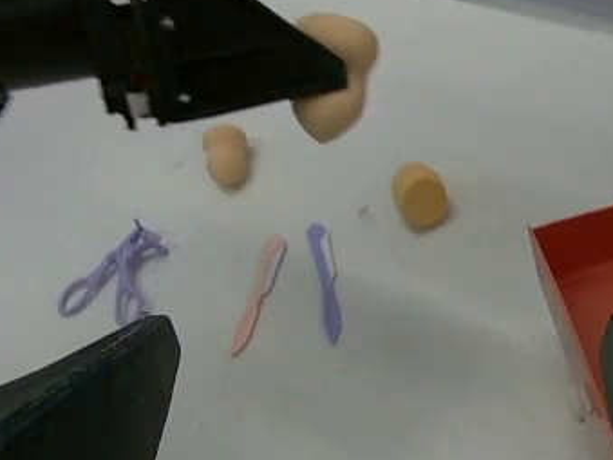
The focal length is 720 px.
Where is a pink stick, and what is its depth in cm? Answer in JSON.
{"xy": [257, 296], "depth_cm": 55.1}
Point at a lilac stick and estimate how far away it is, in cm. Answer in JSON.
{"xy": [328, 283], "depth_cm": 54.4}
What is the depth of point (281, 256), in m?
0.57
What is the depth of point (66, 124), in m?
0.71
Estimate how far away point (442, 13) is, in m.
0.69
